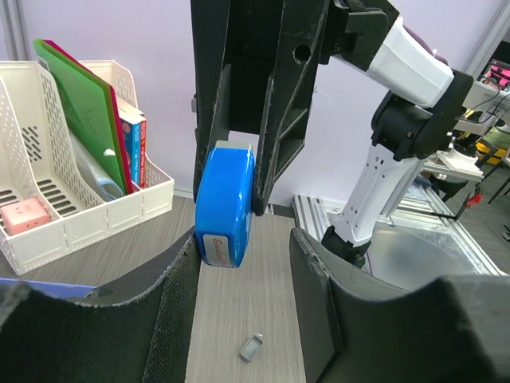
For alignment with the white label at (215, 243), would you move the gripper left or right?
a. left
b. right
a
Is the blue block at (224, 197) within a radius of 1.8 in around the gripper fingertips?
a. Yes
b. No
a
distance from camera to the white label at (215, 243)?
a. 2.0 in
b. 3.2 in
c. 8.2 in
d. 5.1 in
d
